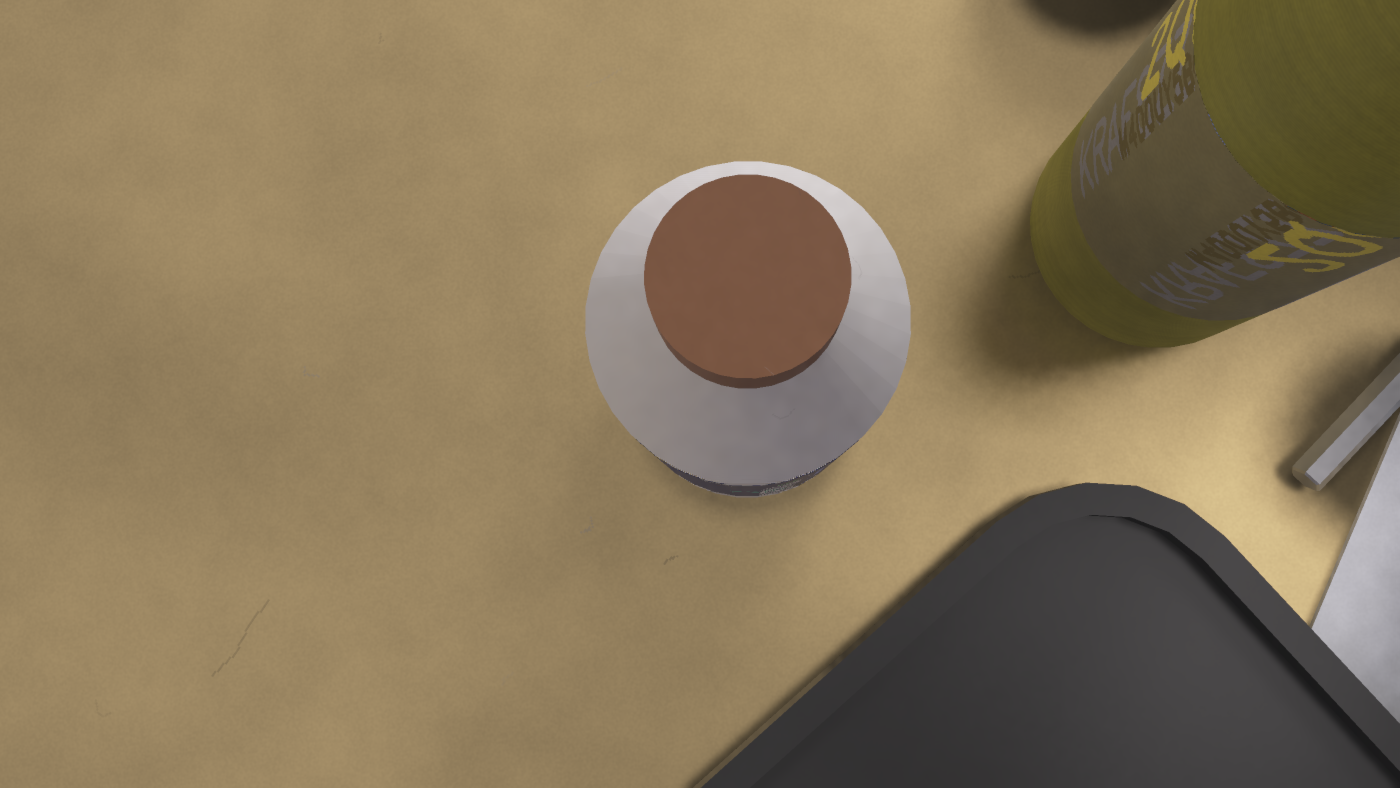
The depth of the bottle at (x=748, y=325) is 0.184 m.
From where the picture was taken, pixel (x=956, y=143) is about 0.315 m away.
Between pixel (x=789, y=712) and pixel (x=1347, y=13), the one that lies farther from the camera is pixel (x=789, y=712).
Pixel (x=356, y=451) lies at roughly 0.312 m from the camera.
Pixel (x=571, y=72) lies at roughly 0.321 m from the camera.
Pixel (x=1186, y=313) has a depth from the camera of 0.266 m.
The range from the camera to pixel (x=33, y=539) is 0.313 m.
